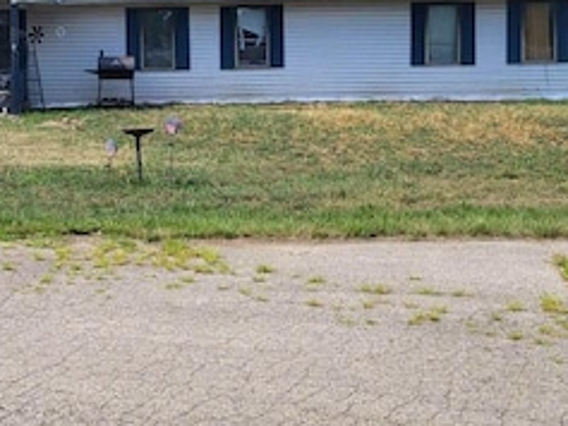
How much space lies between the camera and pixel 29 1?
860 inches

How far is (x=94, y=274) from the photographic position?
8.43m

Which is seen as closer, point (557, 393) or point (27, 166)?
point (557, 393)

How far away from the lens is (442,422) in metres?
5.35

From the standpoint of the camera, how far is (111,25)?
24.1 metres

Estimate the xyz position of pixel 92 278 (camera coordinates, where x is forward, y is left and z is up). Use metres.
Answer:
(8.25, 1.30, -0.45)

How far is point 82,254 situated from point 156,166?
5784 mm

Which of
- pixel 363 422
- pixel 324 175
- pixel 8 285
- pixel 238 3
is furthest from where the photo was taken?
pixel 238 3

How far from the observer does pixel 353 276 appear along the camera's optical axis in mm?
8613

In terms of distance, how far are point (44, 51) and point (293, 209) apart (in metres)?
13.7

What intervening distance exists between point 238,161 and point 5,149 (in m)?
3.44

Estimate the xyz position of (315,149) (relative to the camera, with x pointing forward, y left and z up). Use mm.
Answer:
(17240, -421, 888)

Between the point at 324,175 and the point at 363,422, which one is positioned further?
the point at 324,175

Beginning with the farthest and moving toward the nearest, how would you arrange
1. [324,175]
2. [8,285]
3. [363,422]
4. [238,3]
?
[238,3] → [324,175] → [8,285] → [363,422]

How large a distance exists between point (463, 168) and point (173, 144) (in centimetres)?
436

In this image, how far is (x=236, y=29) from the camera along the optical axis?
24.6 metres

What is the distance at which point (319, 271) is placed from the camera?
876 cm

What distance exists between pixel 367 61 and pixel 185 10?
150 inches

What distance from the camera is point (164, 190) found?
41.9 ft

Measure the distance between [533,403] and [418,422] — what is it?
0.64m

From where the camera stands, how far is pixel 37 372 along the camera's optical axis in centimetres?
585

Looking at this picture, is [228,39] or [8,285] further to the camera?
[228,39]

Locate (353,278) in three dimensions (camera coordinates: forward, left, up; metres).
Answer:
(8.52, -0.46, -0.45)
